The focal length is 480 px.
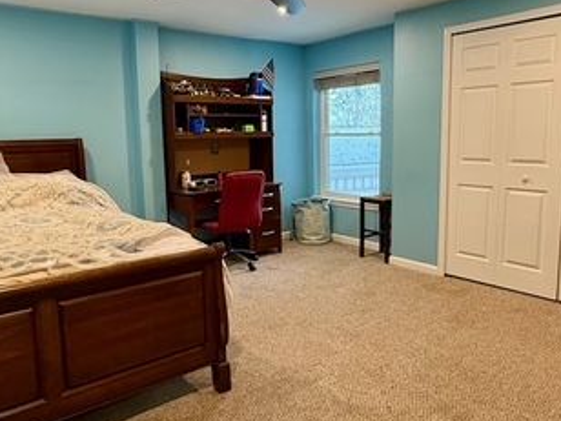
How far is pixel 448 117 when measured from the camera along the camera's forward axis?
159 inches

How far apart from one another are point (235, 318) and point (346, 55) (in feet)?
11.0

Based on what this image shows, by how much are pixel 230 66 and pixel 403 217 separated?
8.20 ft

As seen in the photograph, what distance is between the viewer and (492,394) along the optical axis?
237cm

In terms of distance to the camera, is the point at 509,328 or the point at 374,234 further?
the point at 374,234

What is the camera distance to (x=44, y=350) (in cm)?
188

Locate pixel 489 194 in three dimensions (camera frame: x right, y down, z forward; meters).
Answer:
(1.68, -0.14, 3.88)

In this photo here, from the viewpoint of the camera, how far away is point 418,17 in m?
4.15

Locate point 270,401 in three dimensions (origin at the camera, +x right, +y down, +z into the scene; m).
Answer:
(-0.05, 0.91, 2.33)

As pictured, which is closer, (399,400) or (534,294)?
(399,400)

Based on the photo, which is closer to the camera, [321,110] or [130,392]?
[130,392]

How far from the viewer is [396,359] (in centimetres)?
272

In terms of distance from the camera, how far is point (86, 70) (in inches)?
168

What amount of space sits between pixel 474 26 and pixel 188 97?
2.64m

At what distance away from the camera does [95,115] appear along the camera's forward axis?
4.35 metres

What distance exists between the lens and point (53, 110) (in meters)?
4.13

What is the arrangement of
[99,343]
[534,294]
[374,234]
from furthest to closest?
[374,234] → [534,294] → [99,343]

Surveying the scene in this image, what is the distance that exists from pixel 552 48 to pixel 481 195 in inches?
47.3

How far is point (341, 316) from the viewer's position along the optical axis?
3.36 metres

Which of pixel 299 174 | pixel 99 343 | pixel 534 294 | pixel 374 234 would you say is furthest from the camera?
pixel 299 174

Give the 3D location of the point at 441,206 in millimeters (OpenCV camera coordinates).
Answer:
(1405, -39, 4191)

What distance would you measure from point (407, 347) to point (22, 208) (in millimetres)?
2653

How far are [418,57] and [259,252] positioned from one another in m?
2.45
